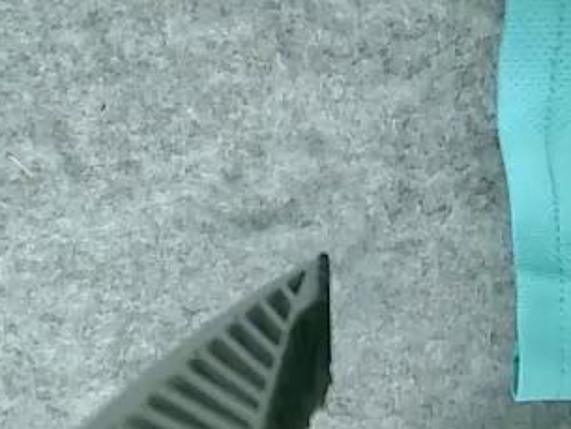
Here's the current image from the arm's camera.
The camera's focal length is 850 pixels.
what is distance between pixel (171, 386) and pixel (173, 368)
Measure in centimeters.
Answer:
Estimated: 0.3 centimeters.
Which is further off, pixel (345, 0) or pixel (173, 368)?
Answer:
I'd go with pixel (345, 0).
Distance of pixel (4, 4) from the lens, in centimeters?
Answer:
Looks like 16.7 centimeters.
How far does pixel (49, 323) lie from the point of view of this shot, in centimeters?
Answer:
Approximately 20.5 centimeters.
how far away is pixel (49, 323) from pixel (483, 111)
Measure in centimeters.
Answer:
I get 10.9 centimeters.
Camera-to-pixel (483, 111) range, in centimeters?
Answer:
The camera is 17.2 centimeters from pixel (483, 111).
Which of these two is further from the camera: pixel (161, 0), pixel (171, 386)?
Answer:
Pixel (161, 0) is farther.
